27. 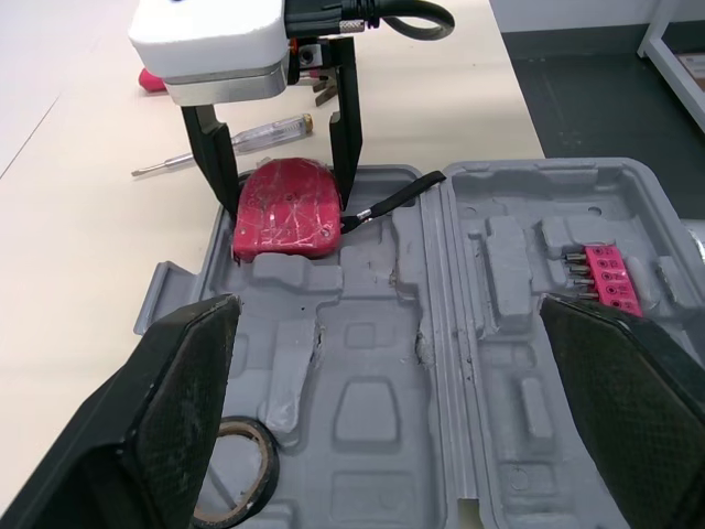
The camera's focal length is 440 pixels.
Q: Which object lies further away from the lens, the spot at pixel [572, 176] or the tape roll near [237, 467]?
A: It would be the spot at pixel [572, 176].
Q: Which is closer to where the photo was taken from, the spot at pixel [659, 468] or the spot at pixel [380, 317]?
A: The spot at pixel [659, 468] is closer.
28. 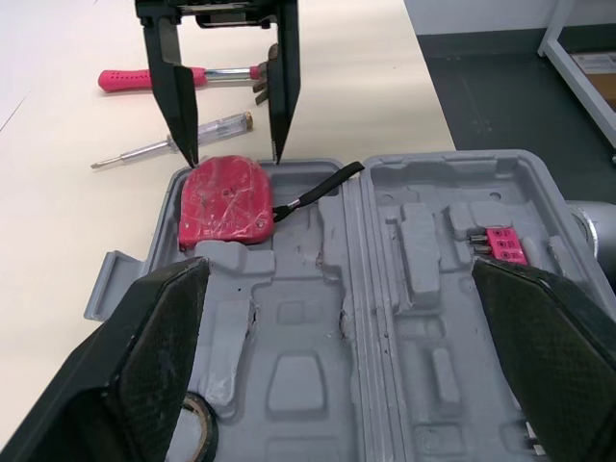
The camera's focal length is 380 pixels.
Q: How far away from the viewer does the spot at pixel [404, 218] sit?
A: 230 millimeters from the camera.
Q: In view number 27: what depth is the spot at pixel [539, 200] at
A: About 252 millimeters.
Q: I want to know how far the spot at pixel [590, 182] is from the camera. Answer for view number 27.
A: It's roughly 252 millimeters from the lens.
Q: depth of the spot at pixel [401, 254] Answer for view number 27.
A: Around 231 millimeters.
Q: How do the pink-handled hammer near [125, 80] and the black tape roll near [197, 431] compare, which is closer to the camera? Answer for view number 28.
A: The black tape roll is closer.
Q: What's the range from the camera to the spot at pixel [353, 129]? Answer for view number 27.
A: That's 219 millimeters.
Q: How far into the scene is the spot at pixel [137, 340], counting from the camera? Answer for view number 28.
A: Roughly 62 millimeters.
